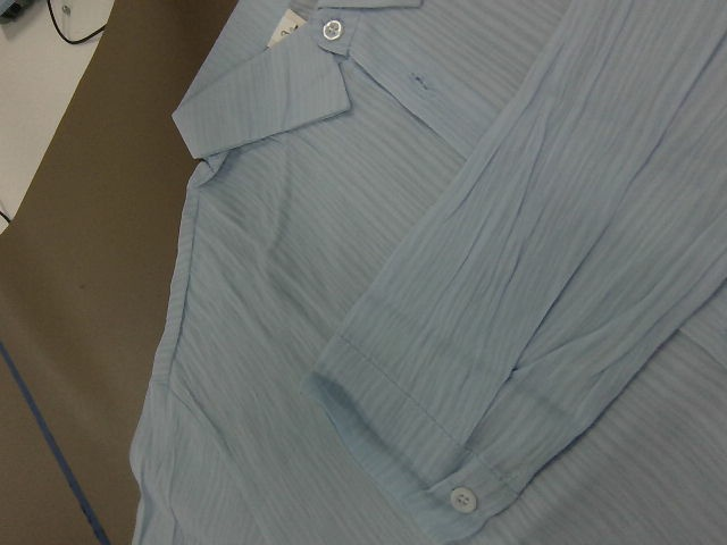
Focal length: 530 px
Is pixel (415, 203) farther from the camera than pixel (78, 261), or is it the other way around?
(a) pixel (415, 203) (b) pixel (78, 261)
(b)
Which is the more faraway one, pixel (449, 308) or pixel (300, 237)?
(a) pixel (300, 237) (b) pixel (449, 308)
(a)
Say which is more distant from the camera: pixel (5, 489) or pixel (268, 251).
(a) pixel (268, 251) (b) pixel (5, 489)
(b)
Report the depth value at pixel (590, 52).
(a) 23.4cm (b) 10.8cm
(a)
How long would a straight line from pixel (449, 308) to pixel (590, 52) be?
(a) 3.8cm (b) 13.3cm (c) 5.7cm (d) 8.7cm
(b)
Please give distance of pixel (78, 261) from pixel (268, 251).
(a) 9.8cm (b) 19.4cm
(b)
